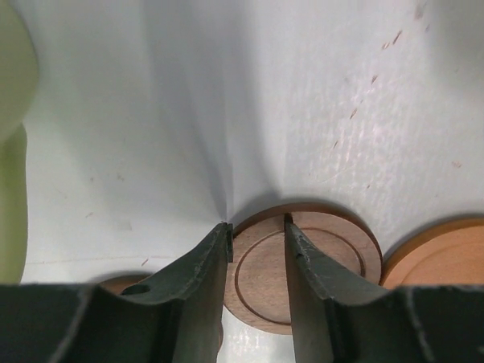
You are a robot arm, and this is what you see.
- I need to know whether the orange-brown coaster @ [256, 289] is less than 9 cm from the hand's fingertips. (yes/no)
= Yes
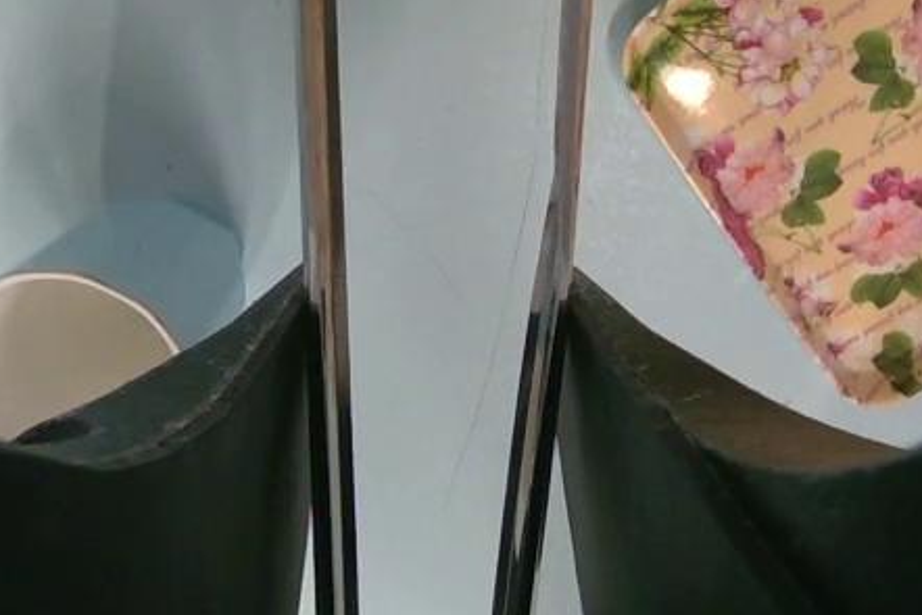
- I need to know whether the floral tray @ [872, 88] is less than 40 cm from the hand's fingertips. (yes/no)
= Yes
